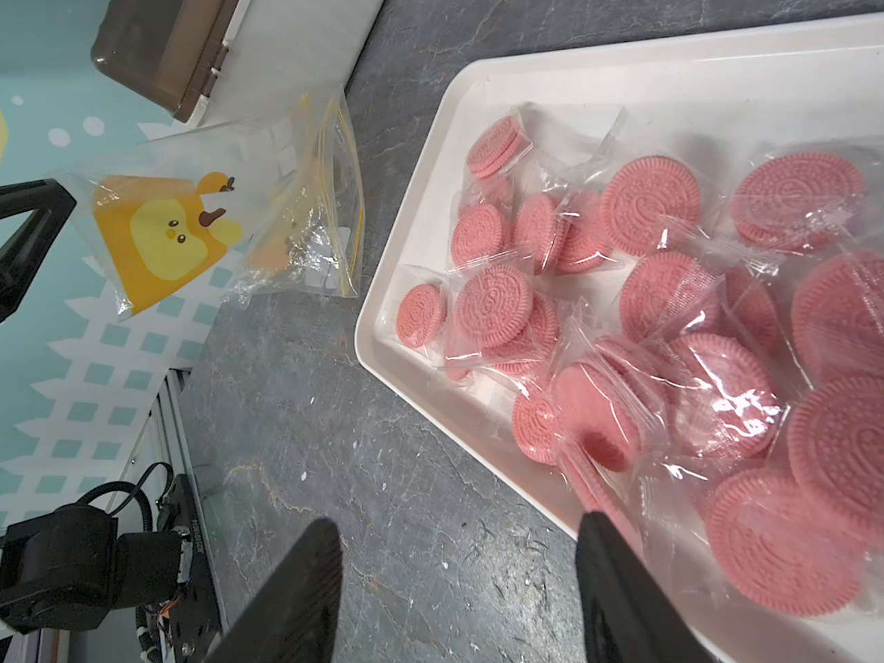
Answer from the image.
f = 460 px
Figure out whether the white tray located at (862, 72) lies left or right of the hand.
right

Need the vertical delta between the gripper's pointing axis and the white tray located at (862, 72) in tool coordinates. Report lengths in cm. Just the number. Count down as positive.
-7.8

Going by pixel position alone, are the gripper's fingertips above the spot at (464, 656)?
yes

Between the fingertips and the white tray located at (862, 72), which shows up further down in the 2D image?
the fingertips

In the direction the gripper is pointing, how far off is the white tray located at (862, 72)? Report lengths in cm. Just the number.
14.7

